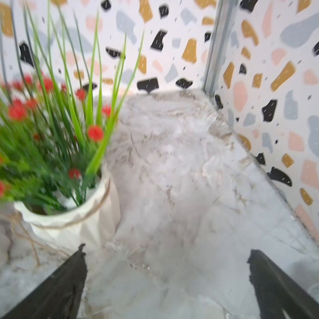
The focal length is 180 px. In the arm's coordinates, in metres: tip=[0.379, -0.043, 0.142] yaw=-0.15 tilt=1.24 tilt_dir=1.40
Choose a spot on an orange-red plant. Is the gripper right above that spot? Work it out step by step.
Orange-red plant: pixel (72, 221)
Where the gripper would land: (164, 302)
Offset right in the picture ~ -0.086 m
Offset up in the picture ~ 0.045 m
Picture right, in the arm's axes = (cos(yaw), sin(yaw)) = (cos(-0.15), sin(-0.15)) = (0.989, -0.149)
Picture up, in the arm's axes = (-sin(yaw), cos(yaw)) = (0.149, 0.989)
Move = offset right * picture right + offset up * picture up = -0.086 * (0.989, -0.149) + 0.045 * (0.149, 0.989) = (-0.078, 0.057) m
Target = tip + move = (0.379, -0.043) + (-0.078, 0.057) = (0.301, 0.014) m
Distance to move = sqrt((-0.078)**2 + 0.057**2) = 0.097 m
Lined up (within 0.02 m)? 0.097 >= 0.02, so no
